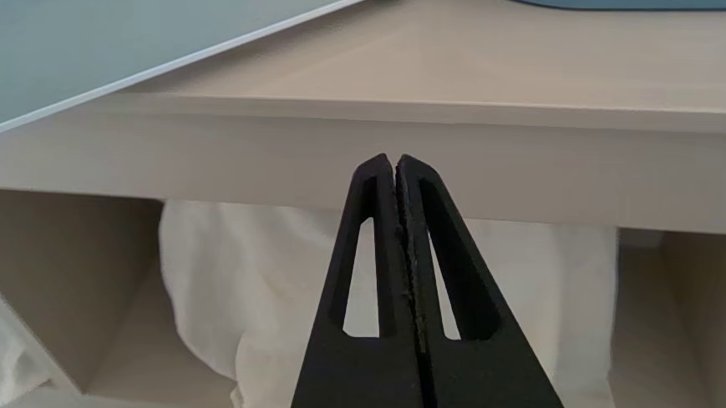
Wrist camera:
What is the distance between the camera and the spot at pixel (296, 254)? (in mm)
Approximately 583 mm.

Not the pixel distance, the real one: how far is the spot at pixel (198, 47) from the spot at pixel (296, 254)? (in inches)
Approximately 11.9 in.

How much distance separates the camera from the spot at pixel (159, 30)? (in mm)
Approximately 306 mm.

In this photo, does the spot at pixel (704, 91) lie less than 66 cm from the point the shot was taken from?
Yes.

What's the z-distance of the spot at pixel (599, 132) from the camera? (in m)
Approximately 0.315 m.

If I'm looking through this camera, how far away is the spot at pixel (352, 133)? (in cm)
Approximately 33.5 cm.

